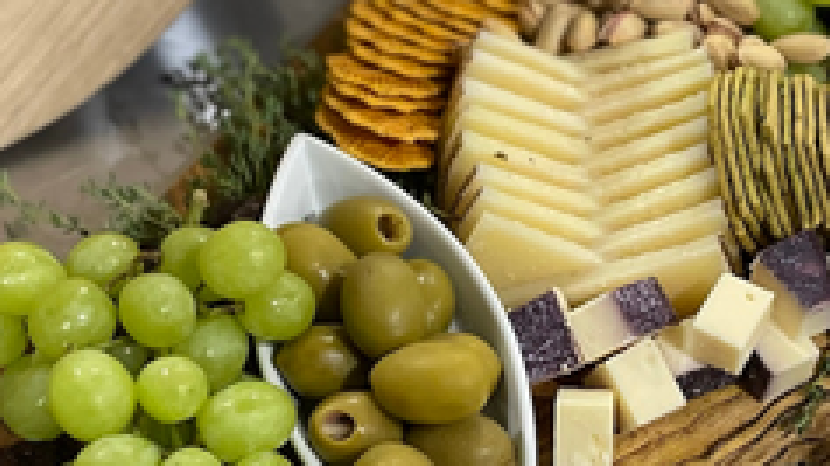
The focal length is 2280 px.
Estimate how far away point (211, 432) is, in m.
0.651
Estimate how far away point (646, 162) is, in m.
0.753
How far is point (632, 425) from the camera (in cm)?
72.8
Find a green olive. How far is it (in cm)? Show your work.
Location: (439, 380)
Edges: (372, 390), (499, 366)
Size in pixels = √((499 - 372)² + (390 - 366)²) = 129 px
Real size ≈ 3.8 cm
Distance from the camera = focal length · real size / size in pixels = 2280 · 3.8 / 129 = 67.2 cm
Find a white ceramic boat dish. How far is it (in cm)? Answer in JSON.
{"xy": [474, 313], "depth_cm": 71.2}
